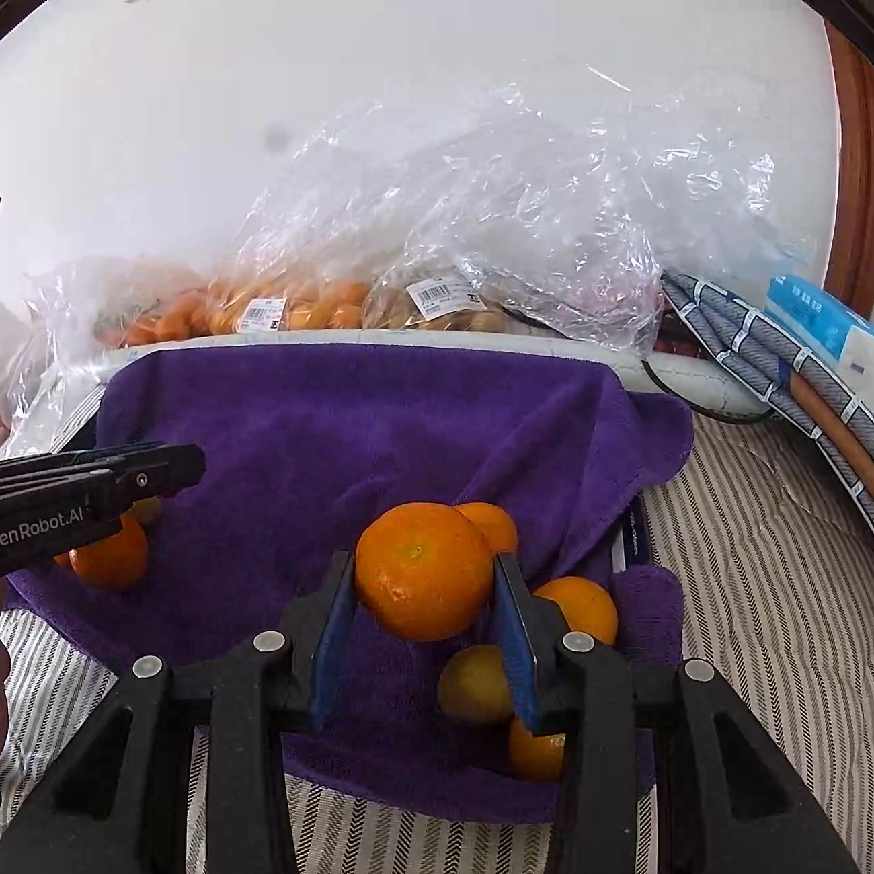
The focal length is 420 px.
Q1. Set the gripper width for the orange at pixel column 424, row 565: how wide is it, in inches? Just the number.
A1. 1.5

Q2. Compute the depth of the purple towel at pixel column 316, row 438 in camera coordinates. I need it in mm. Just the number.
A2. 222

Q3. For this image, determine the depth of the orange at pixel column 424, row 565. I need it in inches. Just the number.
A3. 4.0

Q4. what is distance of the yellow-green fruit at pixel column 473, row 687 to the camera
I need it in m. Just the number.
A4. 0.106

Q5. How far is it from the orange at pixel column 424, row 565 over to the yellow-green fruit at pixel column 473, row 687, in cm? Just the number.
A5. 4.2

